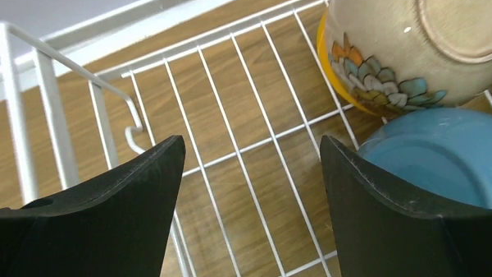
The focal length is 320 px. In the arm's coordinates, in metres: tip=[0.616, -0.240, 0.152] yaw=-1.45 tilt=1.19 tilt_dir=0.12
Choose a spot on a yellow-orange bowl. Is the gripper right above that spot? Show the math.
Yellow-orange bowl: pixel (325, 60)
Spot straight below the gripper: (257, 172)
Gap right in the image ~ 0.048 m
Gap up in the image ~ 0.069 m
Image right, in the arm's axes = (cos(yaw), sin(yaw)) = (cos(-1.45), sin(-1.45)) = (0.121, -0.993)
Image up, in the arm's axes = (-sin(yaw), cos(yaw)) = (0.993, 0.121)
Move = gap right * image right + gap up * image up = 0.048 * (0.121, -0.993) + 0.069 * (0.993, 0.121) = (0.074, -0.039) m
New position = tip + move = (0.616, -0.240) + (0.074, -0.039) = (0.690, -0.279) m
Length of the move = sqrt(0.074**2 + (-0.039)**2) = 0.084 m
Lined up (within 0.02 m)? 0.084 >= 0.02, so no
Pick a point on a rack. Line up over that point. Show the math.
Rack: pixel (246, 83)
Spot straight below the gripper: (257, 172)
Gap right in the image ~ -0.010 m
Gap up in the image ~ 0.076 m
Image right, in the arm's axes = (cos(yaw), sin(yaw)) = (cos(-1.45), sin(-1.45)) = (0.121, -0.993)
Image up, in the arm's axes = (-sin(yaw), cos(yaw)) = (0.993, 0.121)
Move = gap right * image right + gap up * image up = -0.010 * (0.121, -0.993) + 0.076 * (0.993, 0.121) = (0.074, 0.019) m
New position = tip + move = (0.616, -0.240) + (0.074, 0.019) = (0.690, -0.221) m
Length of the move = sqrt(0.074**2 + 0.019**2) = 0.076 m
Lined up before the move (within 0.02 m)? 0.076 >= 0.02, so no
